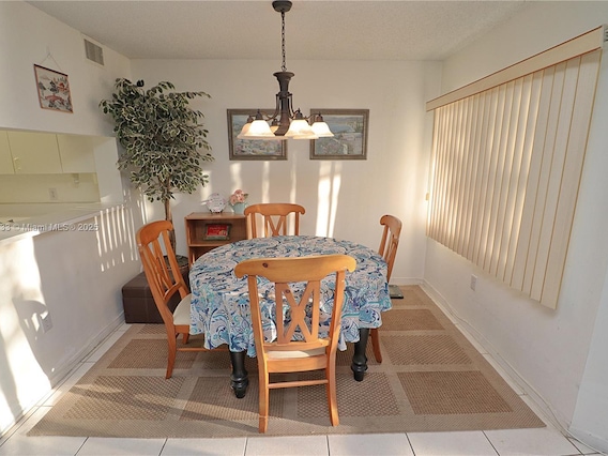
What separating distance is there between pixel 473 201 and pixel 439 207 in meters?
0.59

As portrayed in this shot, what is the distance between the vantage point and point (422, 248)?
3588 mm

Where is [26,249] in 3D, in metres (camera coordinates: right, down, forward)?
(-1.65, 0.13, 1.89)

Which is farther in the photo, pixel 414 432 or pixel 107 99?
pixel 107 99

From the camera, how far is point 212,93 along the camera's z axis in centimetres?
317

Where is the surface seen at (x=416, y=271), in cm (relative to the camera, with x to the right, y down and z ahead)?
(130, 50, 365)

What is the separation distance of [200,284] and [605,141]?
2081mm

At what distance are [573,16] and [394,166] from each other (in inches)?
72.5

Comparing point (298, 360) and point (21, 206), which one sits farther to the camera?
point (21, 206)

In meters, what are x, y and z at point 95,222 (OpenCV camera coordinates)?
(-1.68, -0.05, 2.57)

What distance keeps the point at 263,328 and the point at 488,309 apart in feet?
5.92

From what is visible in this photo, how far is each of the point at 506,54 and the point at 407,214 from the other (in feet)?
5.59

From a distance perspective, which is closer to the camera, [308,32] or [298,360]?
[298,360]

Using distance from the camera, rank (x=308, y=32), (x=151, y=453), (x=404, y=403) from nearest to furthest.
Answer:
(x=151, y=453) → (x=404, y=403) → (x=308, y=32)

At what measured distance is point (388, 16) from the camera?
2.10 metres

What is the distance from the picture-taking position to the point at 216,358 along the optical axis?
232 cm

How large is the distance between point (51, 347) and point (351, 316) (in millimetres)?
1947

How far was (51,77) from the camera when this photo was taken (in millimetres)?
2098

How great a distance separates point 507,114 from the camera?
2.10 m

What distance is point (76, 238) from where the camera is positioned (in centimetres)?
235

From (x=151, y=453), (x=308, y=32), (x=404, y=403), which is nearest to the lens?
(x=151, y=453)

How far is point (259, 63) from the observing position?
3.11m

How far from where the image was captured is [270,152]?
3.29 m
